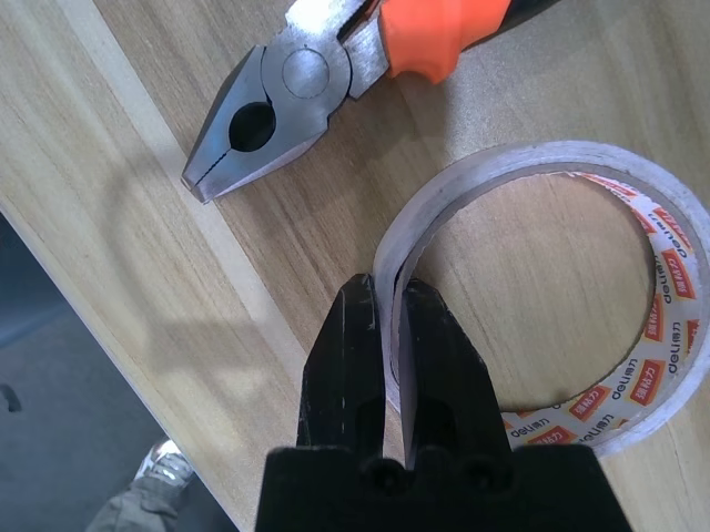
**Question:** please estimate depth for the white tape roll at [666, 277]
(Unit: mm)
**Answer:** 118 millimetres

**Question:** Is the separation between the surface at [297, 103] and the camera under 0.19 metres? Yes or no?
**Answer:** Yes

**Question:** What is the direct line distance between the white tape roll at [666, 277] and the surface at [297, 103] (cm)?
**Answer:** 10.6 centimetres

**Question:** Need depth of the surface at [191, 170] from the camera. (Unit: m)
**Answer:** 0.099 metres

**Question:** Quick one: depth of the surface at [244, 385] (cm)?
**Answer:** 12.9 centimetres

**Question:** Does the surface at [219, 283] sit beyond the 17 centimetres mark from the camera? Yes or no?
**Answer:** No

